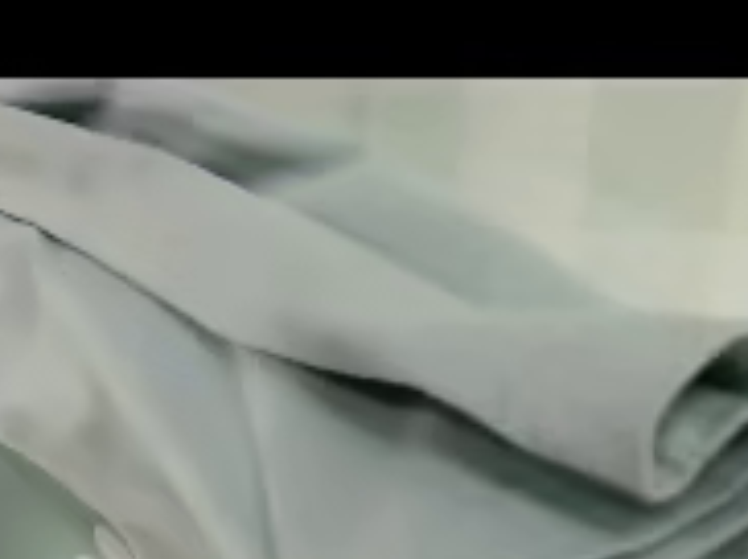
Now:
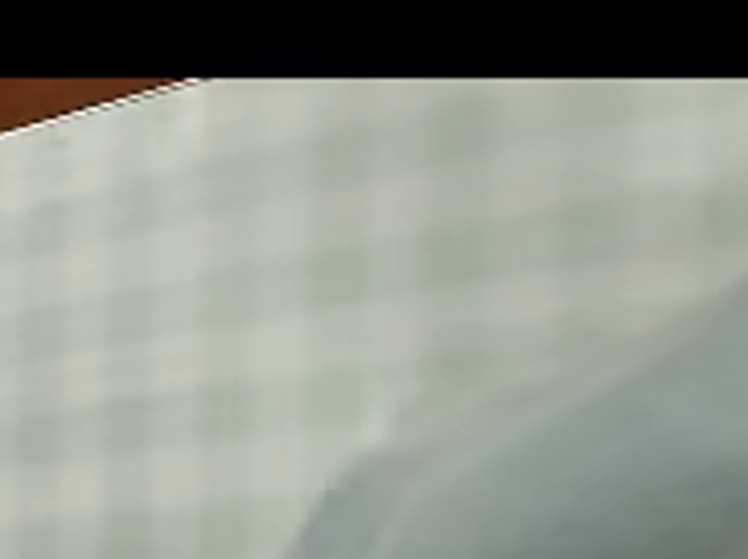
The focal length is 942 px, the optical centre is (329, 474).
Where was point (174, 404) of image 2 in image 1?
out of view
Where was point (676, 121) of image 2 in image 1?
out of view
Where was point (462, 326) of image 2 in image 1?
out of view
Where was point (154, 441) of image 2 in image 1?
out of view
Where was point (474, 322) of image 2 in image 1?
out of view
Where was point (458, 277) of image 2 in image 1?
out of view
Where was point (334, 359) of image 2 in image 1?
out of view
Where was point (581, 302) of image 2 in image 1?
out of view
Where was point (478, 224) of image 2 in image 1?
out of view
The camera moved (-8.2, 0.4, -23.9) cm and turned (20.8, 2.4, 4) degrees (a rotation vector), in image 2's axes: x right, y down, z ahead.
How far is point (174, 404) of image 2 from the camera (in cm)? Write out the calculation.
In image 1: out of view, so can't triangulate
Depth ≈ 64.1 cm
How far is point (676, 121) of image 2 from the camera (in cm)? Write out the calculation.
In image 1: out of view, so can't triangulate
Depth ≈ 52.1 cm
